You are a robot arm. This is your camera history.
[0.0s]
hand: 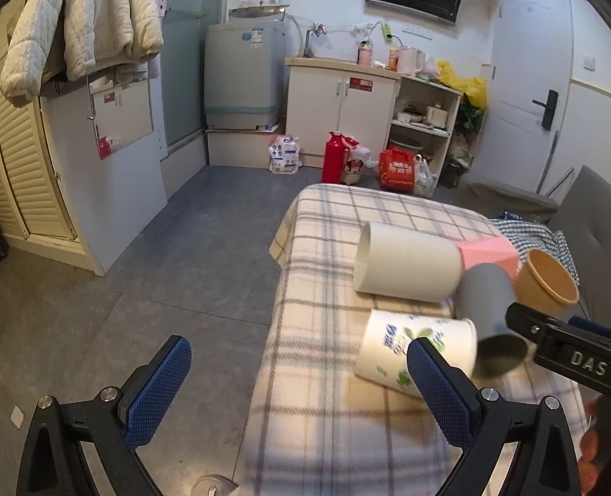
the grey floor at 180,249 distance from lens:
107 cm
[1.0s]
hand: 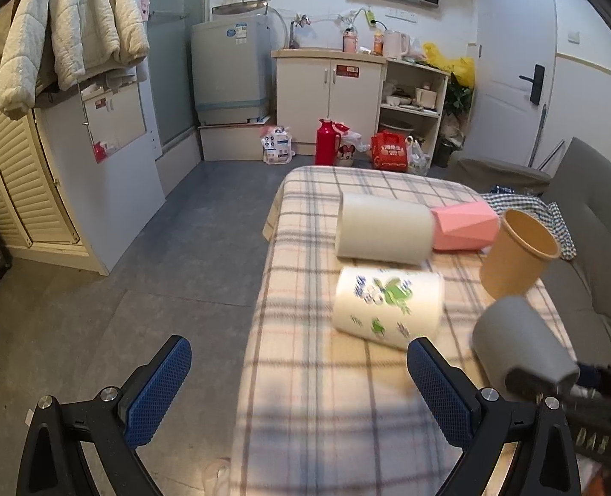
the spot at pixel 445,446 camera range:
14 cm
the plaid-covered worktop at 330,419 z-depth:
16 cm
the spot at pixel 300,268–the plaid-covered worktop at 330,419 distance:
16 cm
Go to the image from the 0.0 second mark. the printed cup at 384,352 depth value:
16 cm
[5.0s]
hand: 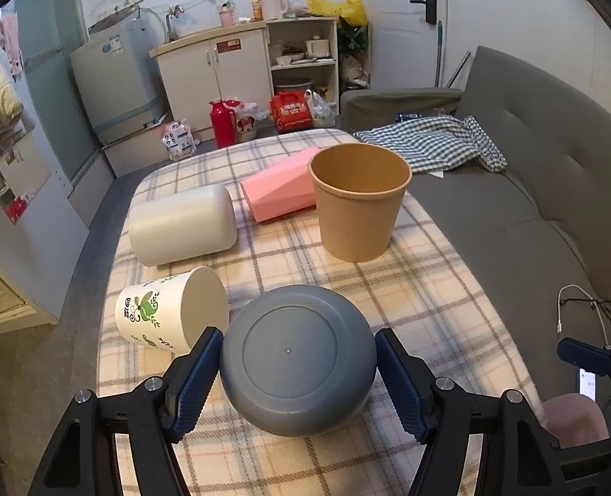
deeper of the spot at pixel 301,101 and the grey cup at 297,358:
the spot at pixel 301,101
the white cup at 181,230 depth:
23 cm
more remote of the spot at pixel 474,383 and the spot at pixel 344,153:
the spot at pixel 344,153
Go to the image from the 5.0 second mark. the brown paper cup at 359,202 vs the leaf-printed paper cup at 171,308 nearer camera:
the leaf-printed paper cup
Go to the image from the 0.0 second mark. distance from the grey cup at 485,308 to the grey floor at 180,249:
113 cm
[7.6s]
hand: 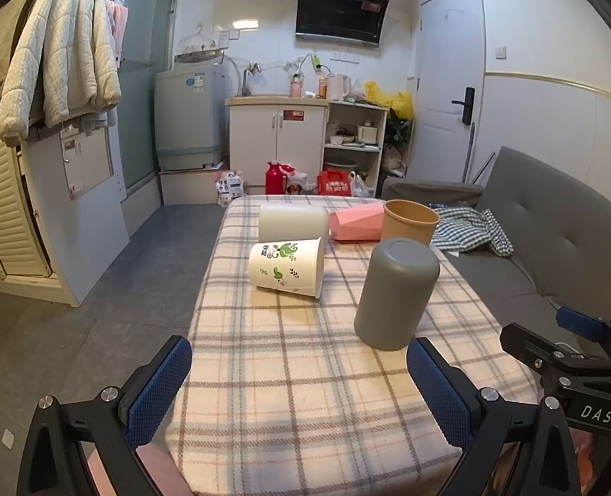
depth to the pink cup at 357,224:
42 cm
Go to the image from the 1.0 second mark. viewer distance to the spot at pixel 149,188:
121 cm
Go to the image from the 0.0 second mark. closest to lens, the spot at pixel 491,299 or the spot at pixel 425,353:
the spot at pixel 425,353
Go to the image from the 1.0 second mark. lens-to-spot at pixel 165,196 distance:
142 cm
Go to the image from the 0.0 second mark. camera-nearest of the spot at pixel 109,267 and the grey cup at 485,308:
the grey cup at 485,308
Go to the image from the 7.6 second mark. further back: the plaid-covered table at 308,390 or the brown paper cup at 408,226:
the brown paper cup
